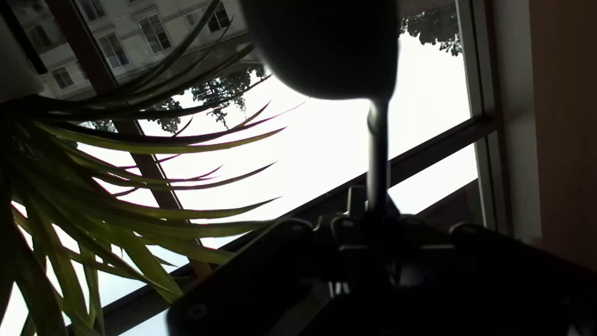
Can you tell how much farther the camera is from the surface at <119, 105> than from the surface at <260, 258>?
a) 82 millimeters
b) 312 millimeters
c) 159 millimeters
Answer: c) 159 millimeters
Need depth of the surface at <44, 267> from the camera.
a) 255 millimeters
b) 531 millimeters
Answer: a) 255 millimeters
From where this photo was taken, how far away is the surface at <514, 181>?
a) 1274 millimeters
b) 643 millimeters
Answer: a) 1274 millimeters
